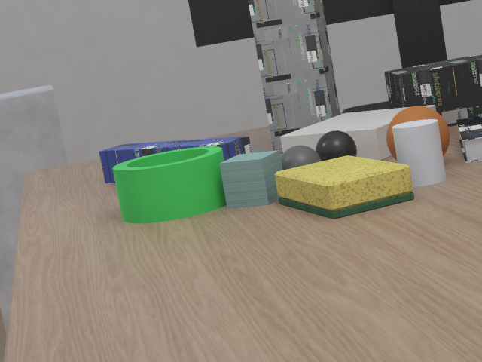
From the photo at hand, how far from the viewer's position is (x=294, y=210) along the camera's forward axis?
959mm

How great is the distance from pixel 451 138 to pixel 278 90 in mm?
207

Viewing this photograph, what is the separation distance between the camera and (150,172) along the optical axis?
100.3 centimetres

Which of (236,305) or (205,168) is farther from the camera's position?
(205,168)

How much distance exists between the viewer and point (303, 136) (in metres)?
1.175

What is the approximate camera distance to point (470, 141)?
3.398 ft

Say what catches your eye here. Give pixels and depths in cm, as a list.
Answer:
- cube (251, 179): 100.2 cm
- sponge (344, 186): 89.2 cm

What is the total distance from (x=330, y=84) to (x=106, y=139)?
291.4 centimetres

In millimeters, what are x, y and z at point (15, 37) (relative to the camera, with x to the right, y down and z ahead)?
(-777, -494, 3986)

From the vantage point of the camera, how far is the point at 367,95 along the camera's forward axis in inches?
182.78

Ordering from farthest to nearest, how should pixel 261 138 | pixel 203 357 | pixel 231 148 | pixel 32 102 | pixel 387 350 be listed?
1. pixel 32 102
2. pixel 261 138
3. pixel 231 148
4. pixel 203 357
5. pixel 387 350

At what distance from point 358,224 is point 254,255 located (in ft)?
0.298

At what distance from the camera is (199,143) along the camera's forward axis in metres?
1.206

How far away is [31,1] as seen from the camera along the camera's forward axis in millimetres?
4003

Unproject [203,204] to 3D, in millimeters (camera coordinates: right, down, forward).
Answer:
(-33, 21, 1014)

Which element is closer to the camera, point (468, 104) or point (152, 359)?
point (152, 359)

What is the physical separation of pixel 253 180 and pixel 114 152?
0.320 m

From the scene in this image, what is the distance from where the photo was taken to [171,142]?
126.4cm
